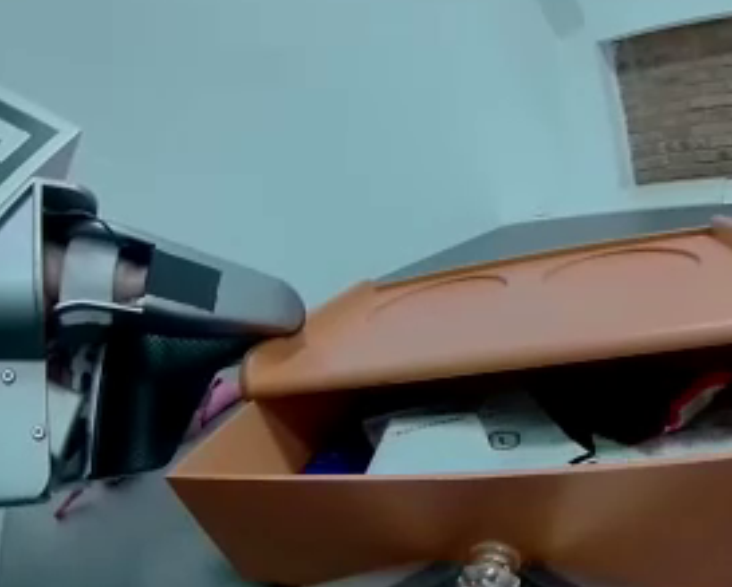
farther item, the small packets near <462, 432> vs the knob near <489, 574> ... small packets
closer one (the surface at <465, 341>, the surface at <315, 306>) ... surface at <465, 341>
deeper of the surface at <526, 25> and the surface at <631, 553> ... surface at <526, 25>
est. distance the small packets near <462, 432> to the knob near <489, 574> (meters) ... 0.056
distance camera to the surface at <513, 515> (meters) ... 0.088
